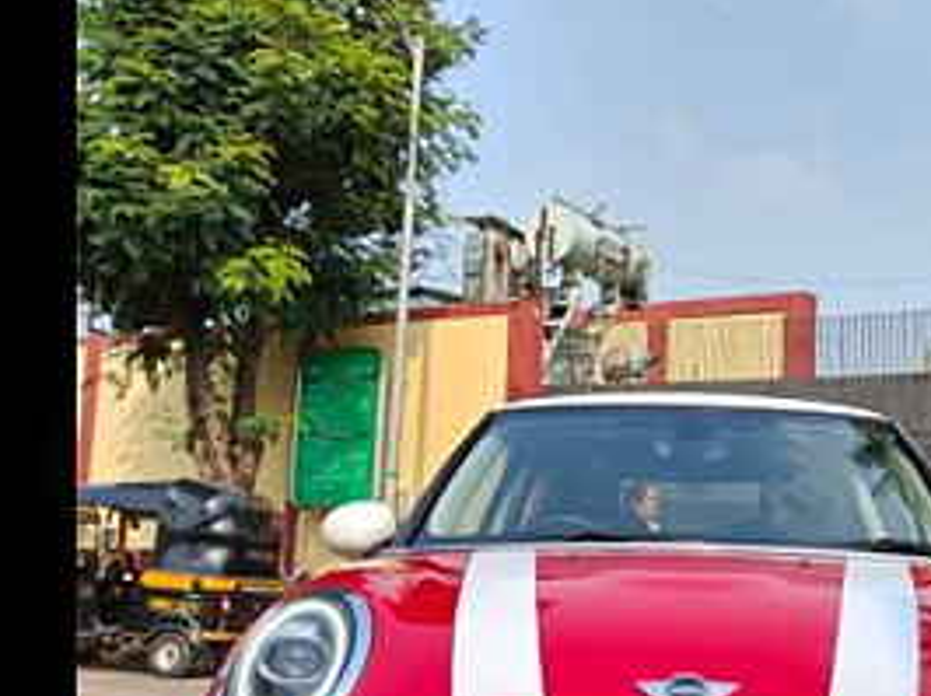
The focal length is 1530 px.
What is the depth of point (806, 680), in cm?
239.1
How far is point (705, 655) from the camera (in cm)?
242.4
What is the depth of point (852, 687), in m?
2.38
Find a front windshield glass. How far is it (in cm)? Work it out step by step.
Location: (691, 480)
Edges: (446, 480), (929, 487)
Span in pixels = sqrt((929 - 446)^2 + (487 - 480)^2) = 483 px
True span: about 115.3 cm
Distance = focal length * true span / span in pixels = 1530 * 115.3 / 483 = 365.2 cm
